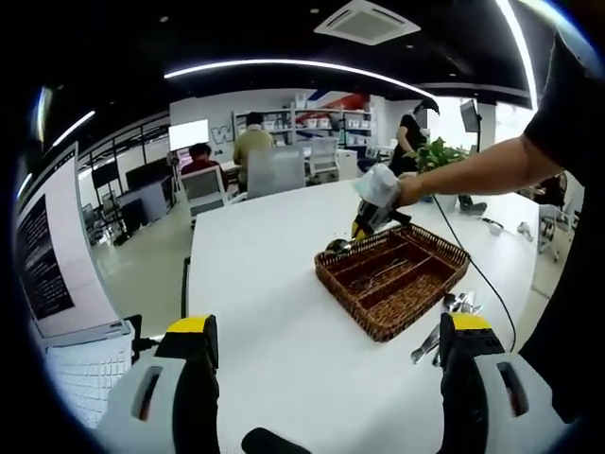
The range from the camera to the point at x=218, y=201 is 1728 millimeters.
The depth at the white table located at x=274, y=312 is 372 millimeters.
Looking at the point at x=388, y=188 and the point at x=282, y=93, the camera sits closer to the point at x=388, y=188.
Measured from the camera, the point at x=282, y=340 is 314 millimeters away.
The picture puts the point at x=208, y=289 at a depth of 419 millimeters.
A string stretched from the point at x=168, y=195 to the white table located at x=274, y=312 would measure 4321 millimeters.
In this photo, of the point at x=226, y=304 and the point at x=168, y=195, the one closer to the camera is the point at x=226, y=304.
